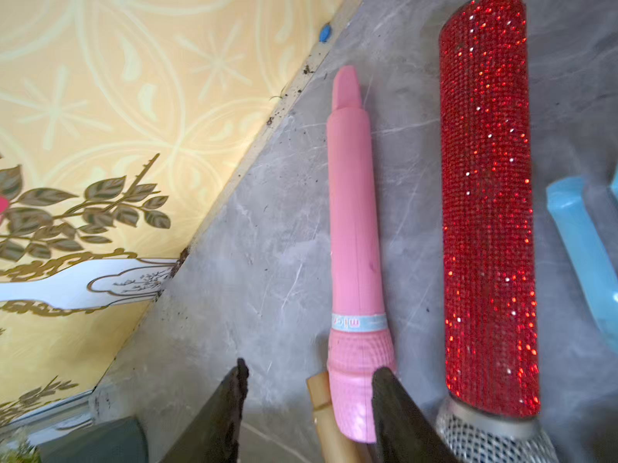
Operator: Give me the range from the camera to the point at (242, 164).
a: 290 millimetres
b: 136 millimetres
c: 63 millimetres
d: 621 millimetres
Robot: a
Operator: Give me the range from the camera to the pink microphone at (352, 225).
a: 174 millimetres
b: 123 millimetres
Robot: a
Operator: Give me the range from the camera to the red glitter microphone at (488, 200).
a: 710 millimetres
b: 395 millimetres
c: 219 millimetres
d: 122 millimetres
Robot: d
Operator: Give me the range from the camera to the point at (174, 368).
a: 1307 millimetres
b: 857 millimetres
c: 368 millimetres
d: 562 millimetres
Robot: c
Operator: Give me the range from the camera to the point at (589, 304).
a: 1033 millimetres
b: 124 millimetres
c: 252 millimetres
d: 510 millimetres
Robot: b
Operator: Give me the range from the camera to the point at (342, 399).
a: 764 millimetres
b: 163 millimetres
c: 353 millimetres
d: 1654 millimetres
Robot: b
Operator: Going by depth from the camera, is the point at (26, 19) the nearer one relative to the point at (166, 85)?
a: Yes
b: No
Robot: a
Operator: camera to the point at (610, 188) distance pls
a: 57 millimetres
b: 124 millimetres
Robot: b
